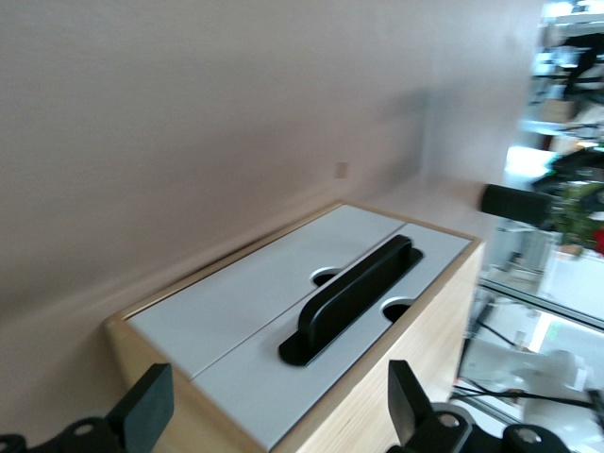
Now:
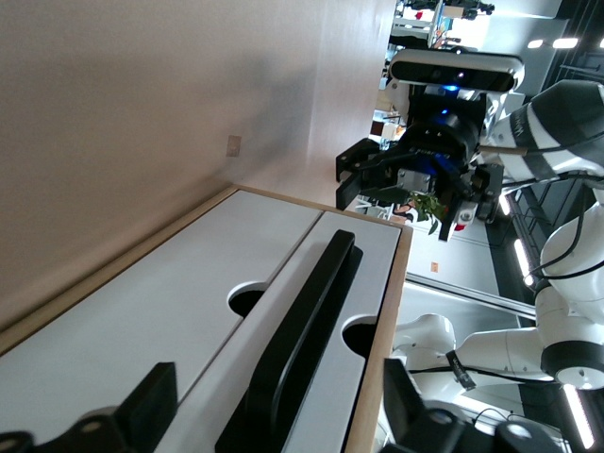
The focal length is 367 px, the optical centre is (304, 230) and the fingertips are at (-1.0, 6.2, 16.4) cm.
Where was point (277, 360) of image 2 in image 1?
[317, 304]
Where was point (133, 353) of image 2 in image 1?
[248, 297]
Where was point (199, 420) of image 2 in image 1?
[274, 334]
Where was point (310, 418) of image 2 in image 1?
[337, 348]
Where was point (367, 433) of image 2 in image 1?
[370, 362]
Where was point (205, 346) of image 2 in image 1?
[289, 300]
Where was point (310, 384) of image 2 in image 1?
[344, 330]
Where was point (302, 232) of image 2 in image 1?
[382, 237]
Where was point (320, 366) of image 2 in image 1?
[355, 322]
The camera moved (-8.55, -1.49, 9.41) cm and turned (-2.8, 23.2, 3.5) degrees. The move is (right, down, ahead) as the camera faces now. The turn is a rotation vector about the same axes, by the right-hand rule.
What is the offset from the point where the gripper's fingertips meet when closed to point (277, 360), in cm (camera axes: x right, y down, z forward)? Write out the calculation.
Match in image 1: (317, 304)
Lens distortion: small
With the camera's turn undone = (317, 304) rotated by (2.8, -23.2, -3.5) degrees = (167, 293)
Shift in x = 167 - 277 = -110 px
Pixels from centre = 167 - 304 = -137 px
Depth = (focal length * move right - pixels from centre * move ahead) / shift = (367 * (-8.55) - (-137) * 9.41) / (-110) = (-3137.85 - (-1289.17)) / (-110) = -1848.68 / (-110) = 16.8 cm
Right of the camera = (x - centre x) * depth / focal length = (277 - 304) * 16.8 / 367 = -1.2 cm
Down from the camera = (y - centre y) * depth / focal length = (360 - 230) * 16.8 / 367 = 6.0 cm
From the fingertips = (right, down, depth) - fingertips = (-1.2, 6.0, 16.8) - (-1.0, 6.2, 16.4) = (-0.2, -0.2, 0.4) cm
Between the fingers? yes
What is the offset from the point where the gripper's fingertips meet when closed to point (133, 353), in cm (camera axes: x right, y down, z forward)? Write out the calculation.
Match in image 1: (248, 297)
Lens distortion: small
With the camera's turn undone = (248, 297) rotated by (2.8, -23.2, -3.5) degrees = (82, 296)
Shift in y = 296 - 353 = -57 px
Pixels from centre = 296 - 230 = 66 px
Depth = (focal length * move down - pixels from centre * move ahead) / shift = (367 * (-1.49) - 66 * 9.41) / (-57) = (-546.83 - 621.06) / (-57) = -1167.89 / (-57) = 20.5 cm
Right of the camera ~ -9.7 cm
Down from the camera ~ 6.9 cm
From the fingertips = (right, down, depth) - fingertips = (-9.7, 6.9, 20.5) - (-1.0, 6.2, 16.4) = (-8.7, 0.7, 4.1) cm
Between the fingers? no
